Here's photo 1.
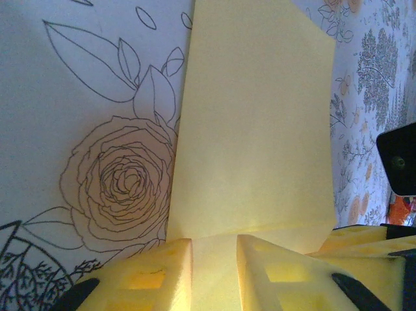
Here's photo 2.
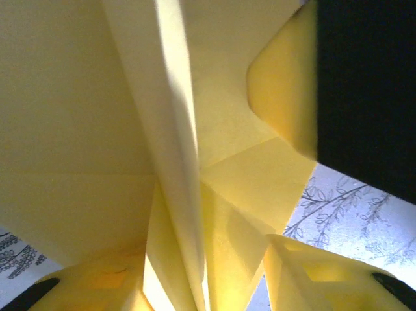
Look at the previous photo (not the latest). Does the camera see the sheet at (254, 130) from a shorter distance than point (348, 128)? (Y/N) Y
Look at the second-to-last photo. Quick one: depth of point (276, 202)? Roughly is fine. Its depth is about 14 centimetres.
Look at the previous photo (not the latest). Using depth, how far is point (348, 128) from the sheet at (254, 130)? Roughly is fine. That's roughly 14 centimetres.
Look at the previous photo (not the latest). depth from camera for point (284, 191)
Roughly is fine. Close to 14 centimetres.
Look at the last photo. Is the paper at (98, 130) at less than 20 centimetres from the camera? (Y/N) Y
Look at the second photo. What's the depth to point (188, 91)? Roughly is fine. Roughly 9 centimetres.
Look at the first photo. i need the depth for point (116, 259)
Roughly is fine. 8 centimetres.
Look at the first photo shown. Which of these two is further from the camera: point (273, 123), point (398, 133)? Looks like point (398, 133).
